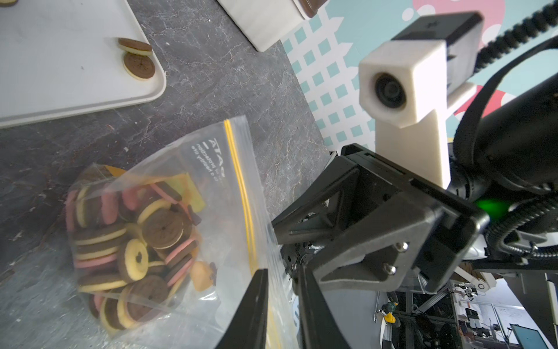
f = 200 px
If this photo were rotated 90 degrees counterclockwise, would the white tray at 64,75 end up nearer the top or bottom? bottom
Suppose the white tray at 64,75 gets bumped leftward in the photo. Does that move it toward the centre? no
